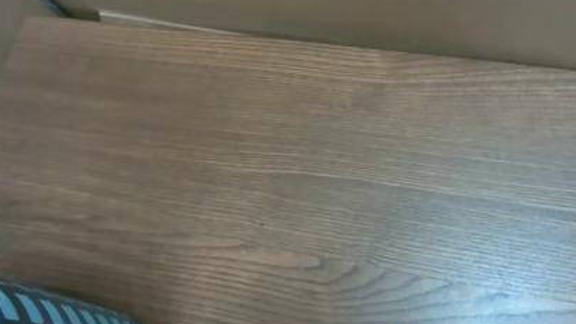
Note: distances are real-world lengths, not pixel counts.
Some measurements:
Measured point to point, the point at (x=2, y=102) and the point at (x=317, y=64) are 16.5 in apart.
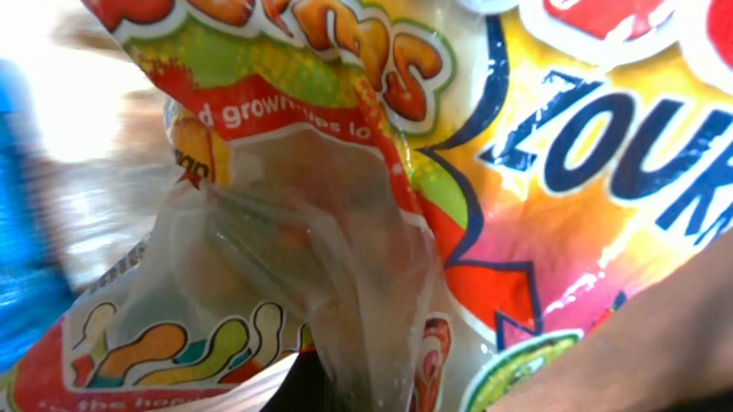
Measured point to point, the point at (x=80, y=210) and the point at (x=150, y=197) are 1.4 in apart.
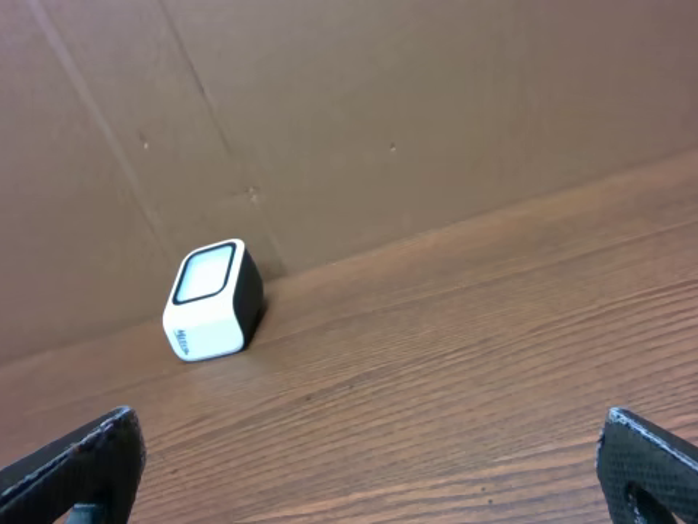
Measured point to point, the point at (x=117, y=139) and the point at (x=256, y=90) are 7.6 in apart.
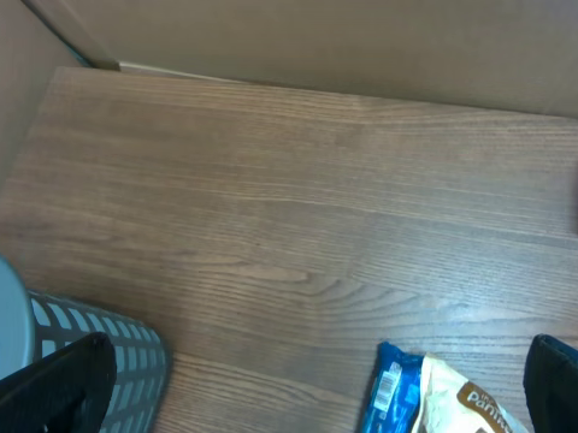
Measured point to point, the point at (x=507, y=158) and the point at (x=455, y=338) are 9.2 in apart.
